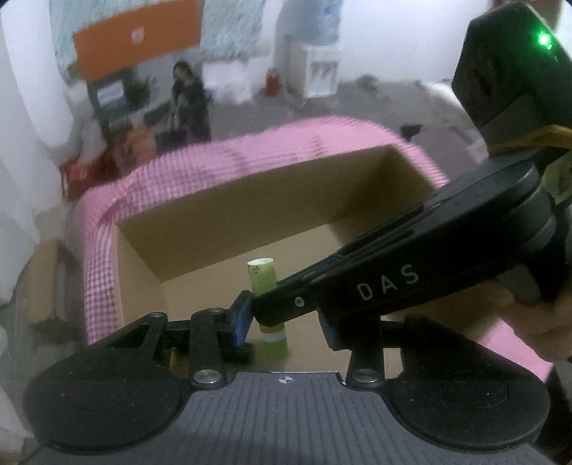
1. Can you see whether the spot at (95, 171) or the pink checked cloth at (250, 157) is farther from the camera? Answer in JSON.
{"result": "spot at (95, 171)"}
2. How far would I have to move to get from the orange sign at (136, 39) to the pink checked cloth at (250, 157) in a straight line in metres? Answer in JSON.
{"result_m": 0.680}
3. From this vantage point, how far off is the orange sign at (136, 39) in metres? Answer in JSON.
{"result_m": 0.575}
